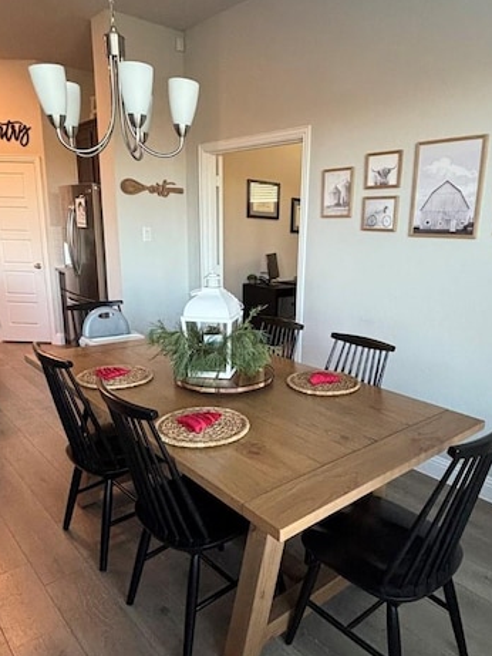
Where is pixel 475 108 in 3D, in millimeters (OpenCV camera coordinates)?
(1188, -1111, 2433)

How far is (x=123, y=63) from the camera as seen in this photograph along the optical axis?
1804 millimetres

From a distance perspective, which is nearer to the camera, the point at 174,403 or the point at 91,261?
the point at 174,403

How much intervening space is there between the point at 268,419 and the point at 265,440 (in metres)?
0.19

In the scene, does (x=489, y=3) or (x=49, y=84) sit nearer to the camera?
(x=49, y=84)

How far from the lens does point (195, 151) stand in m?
4.41

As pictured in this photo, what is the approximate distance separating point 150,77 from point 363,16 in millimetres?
1763

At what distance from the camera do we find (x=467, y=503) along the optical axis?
1.31 metres

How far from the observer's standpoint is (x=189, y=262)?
185 inches

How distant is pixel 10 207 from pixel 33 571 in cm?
480

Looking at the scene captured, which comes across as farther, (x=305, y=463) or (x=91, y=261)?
(x=91, y=261)

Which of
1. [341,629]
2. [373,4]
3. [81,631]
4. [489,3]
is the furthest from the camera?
[373,4]

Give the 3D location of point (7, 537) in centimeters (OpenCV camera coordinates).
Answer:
(-112, 101, 231)

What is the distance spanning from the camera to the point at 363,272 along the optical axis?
310 centimetres

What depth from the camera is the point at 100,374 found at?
2.23 meters

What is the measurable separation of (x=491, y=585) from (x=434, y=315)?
56.5 inches

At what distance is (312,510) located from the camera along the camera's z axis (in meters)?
1.21

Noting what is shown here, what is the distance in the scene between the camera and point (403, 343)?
2900 mm

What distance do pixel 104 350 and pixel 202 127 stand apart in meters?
2.46

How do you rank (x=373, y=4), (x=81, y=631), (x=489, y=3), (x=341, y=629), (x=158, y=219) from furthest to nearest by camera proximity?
(x=158, y=219), (x=373, y=4), (x=489, y=3), (x=81, y=631), (x=341, y=629)

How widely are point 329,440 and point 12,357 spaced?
472 centimetres

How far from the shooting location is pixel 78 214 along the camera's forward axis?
5.03 m

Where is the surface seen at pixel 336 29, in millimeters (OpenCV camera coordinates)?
(587, -1862, 3095)
